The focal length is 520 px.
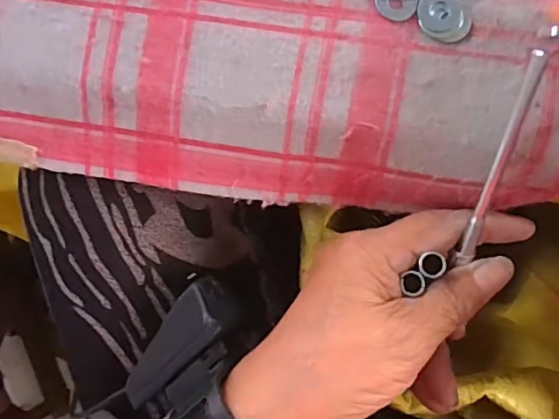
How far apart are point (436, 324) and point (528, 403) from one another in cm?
17.8

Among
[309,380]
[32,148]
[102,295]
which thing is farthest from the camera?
[102,295]

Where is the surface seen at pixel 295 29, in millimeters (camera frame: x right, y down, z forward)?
(7, -83, 228)

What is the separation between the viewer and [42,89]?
0.806 ft

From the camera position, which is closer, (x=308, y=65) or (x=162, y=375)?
(x=308, y=65)

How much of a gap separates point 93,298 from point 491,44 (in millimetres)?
243

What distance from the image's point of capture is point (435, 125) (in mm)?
224

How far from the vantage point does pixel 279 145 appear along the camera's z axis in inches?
9.44

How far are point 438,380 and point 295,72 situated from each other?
6.46 inches

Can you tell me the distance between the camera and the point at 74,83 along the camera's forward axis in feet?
0.794

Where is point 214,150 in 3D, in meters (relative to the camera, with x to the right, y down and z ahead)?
(-0.031, -0.029, 0.248)

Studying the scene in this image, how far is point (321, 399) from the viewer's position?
0.730 feet

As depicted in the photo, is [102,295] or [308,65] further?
[102,295]

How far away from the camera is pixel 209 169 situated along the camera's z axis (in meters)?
0.254

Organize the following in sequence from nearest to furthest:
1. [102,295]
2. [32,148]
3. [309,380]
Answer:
[309,380], [32,148], [102,295]

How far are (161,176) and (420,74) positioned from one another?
13.3 centimetres

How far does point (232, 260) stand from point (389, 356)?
0.410ft

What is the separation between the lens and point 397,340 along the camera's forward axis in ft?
0.734

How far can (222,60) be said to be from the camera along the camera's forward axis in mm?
231

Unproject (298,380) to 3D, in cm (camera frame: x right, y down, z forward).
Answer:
(0.8, 7.0, 22.4)

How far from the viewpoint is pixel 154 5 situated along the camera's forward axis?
0.762 feet

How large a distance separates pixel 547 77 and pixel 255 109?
129 mm
